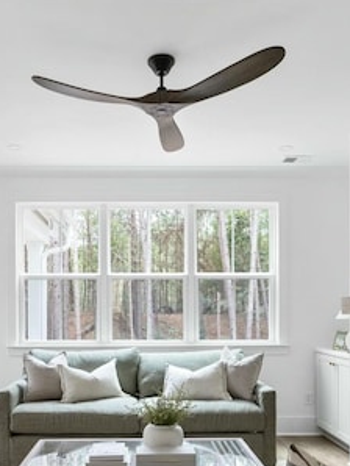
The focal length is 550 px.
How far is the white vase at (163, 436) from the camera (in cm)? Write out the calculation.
Endpoints: (142, 436), (184, 437)
Real size ~ 23.3 cm
Apparent size = sqrt((184 - 142)**2 + (437 - 436)**2) = 42 px
Depth = focal length * real size / apparent size = 550 * 23.3 / 42 = 305.1 cm
